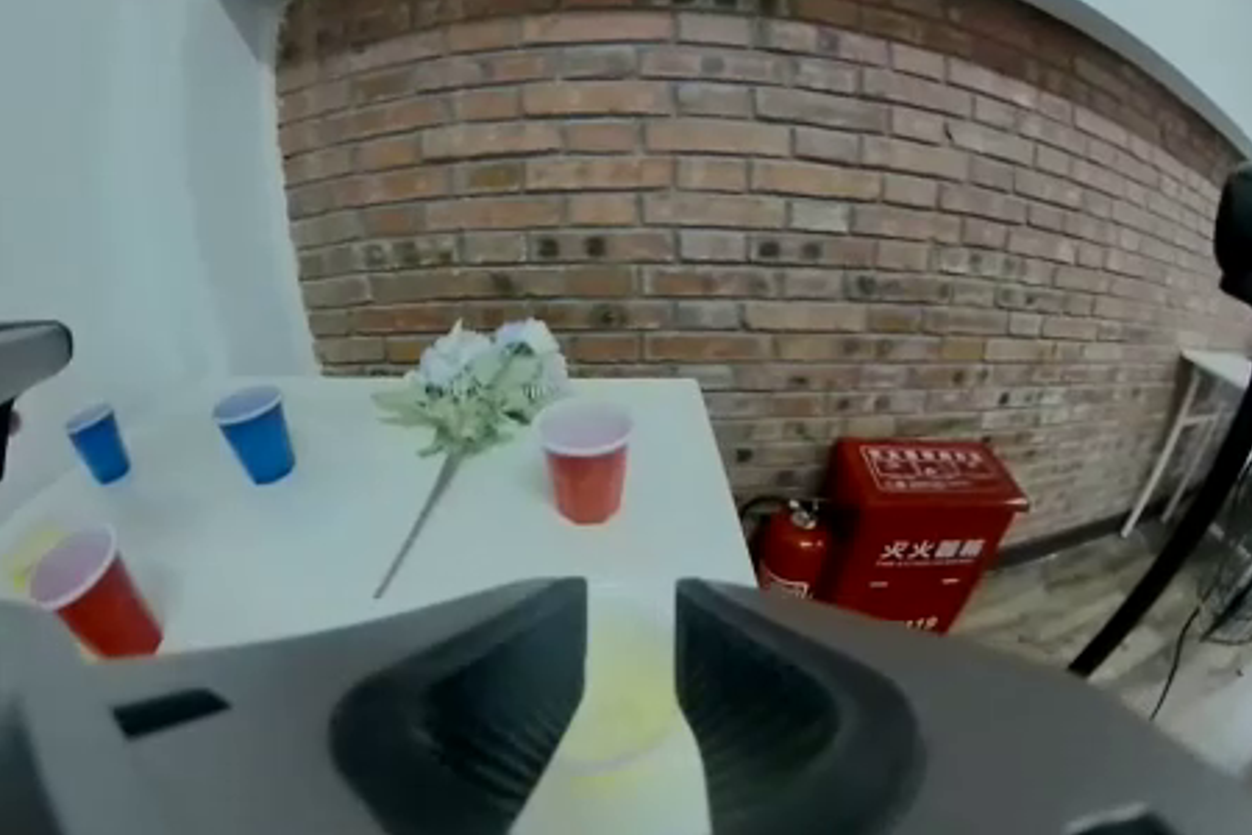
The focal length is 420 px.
Q: From the blue cup at (254, 421), how far is the light red cup at (588, 438)?
[a] 0.15 m
[b] 0.30 m
A: [b]
Q: Determine the length of the light red cup at (588, 438).
[a] 0.06 m
[b] 0.04 m
[c] 0.09 m
A: [c]
Q: Tell me the width of the light red cup at (588, 438) in the real world.
[a] 0.02 m
[b] 0.03 m
[c] 0.05 m
A: [c]
Q: Depth reading at the blue cup at (254, 421)?
[a] 0.62 m
[b] 0.29 m
A: [b]
